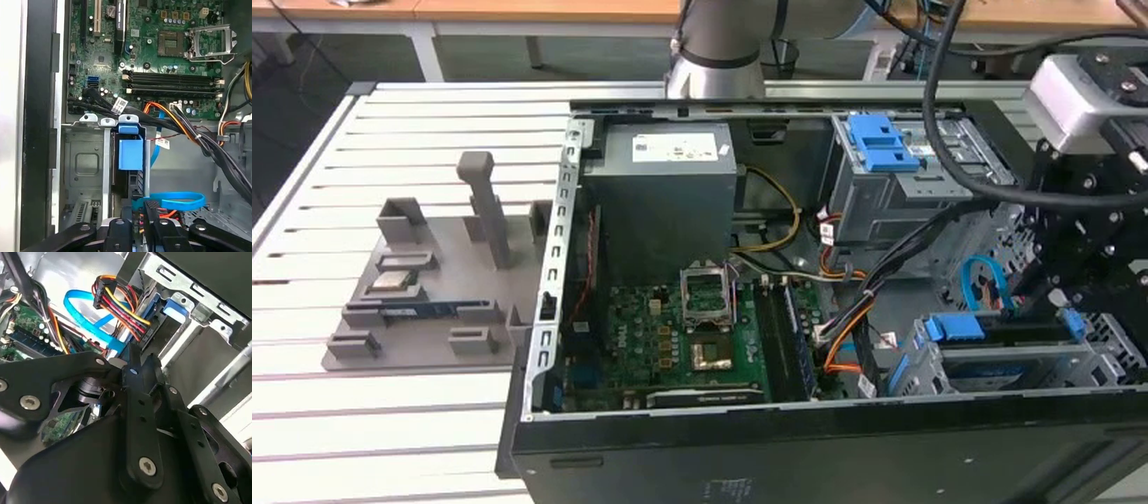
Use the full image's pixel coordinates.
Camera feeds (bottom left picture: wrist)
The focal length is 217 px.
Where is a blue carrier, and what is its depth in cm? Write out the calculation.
Pixel: (175, 307)
Edges: (165, 304), (187, 318)
Apparent span = sqrt((187 - 165)^2 + (318 - 304)^2) = 26 px
Physical span: about 1.8 cm
Distance from the camera = focal length * physical span / apparent span = 217 * 1.8 / 26 = 15.0 cm
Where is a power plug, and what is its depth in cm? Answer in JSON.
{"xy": [99, 292], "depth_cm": 16.3}
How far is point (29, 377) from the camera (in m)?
0.08
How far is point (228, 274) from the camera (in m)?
0.13
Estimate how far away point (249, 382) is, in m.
0.16
